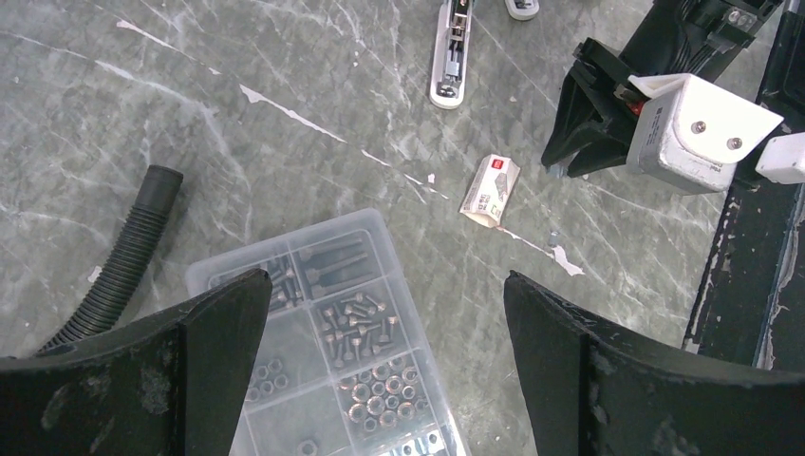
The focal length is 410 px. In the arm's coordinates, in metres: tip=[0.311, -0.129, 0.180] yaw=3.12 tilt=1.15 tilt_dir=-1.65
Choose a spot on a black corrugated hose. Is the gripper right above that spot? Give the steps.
Black corrugated hose: pixel (96, 315)
Where the gripper would land: (369, 305)
Offset right in the image ~ -0.180 m
Offset up in the image ~ -0.009 m
Image right, in the arm's axes = (cos(yaw), sin(yaw)) = (cos(3.12), sin(3.12)) = (-1.000, 0.022)
Image up, in the arm's axes = (-sin(yaw), cos(yaw)) = (-0.022, -1.000)
Move = offset right * image right + offset up * image up = -0.180 * (-1.000, 0.022) + (-0.009) * (-0.022, -1.000) = (0.180, 0.005) m
Goal = tip + move = (0.311, -0.129) + (0.180, 0.005) = (0.491, -0.124) m
Length of the move = sqrt(0.180**2 + 0.005**2) = 0.180 m
Lined up (within 0.02 m)? 0.180 >= 0.02, so no
